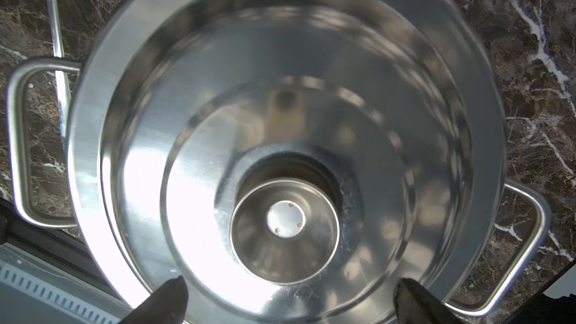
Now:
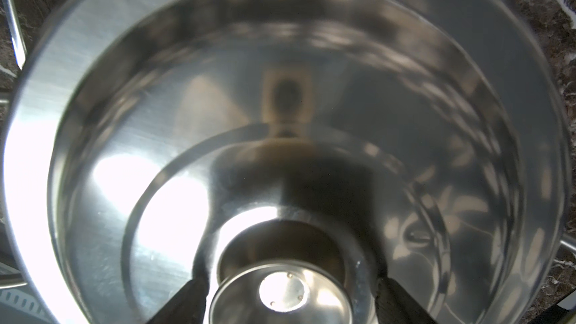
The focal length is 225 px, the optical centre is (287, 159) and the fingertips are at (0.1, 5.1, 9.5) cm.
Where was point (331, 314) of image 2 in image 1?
[322, 228]
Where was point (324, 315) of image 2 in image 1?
[317, 230]
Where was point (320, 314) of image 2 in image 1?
[314, 230]
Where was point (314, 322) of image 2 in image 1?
[310, 239]
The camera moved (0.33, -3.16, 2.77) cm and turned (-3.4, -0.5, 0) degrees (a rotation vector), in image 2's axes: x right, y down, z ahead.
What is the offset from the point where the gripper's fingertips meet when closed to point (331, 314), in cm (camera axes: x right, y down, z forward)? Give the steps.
In image 1: (322, 228)
Lens distortion: small
With the camera's turn undone = (322, 228) rotated by (3.4, 0.5, 0) degrees = (323, 214)
Shift in y = 214 - 314 = -100 px
Pixels from centre = 214 - 159 = 55 px
Depth = (focal length × move down - pixels from centre × move ahead) / shift = (225 × (-3.16) - 55 × 2.77) / (-100) = (-711 - 152.35) / (-100) = -863.35 / (-100) = 8.6 cm
Right of the camera ≈ 1.7 cm
Down from the camera ≈ 5.6 cm
From the fingertips = (right, down, depth) - fingertips = (1.7, 5.6, 8.6) - (0.1, 5.1, 9.5) = (1.6, 0.5, -0.9) cm
Between the fingers? yes
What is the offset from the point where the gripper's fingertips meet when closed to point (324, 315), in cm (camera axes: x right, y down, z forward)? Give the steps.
In image 1: (317, 230)
Lens distortion: small
With the camera's turn undone = (317, 230) rotated by (3.4, 0.5, 0) degrees = (318, 216)
Shift in y = 216 - 315 = -99 px
Pixels from centre = 216 - 159 = 57 px
Depth = (focal length × move down - pixels from centre × move ahead) / shift = (225 × (-3.16) - 57 × 2.77) / (-99) = (-711 - 157.89) / (-99) = -868.89 / (-99) = 8.8 cm
Right of the camera ≈ 1.4 cm
Down from the camera ≈ 5.7 cm
From the fingertips = (right, down, depth) - fingertips = (1.4, 5.7, 8.8) - (0.1, 5.1, 9.5) = (1.3, 0.6, -0.7) cm
Between the fingers? yes
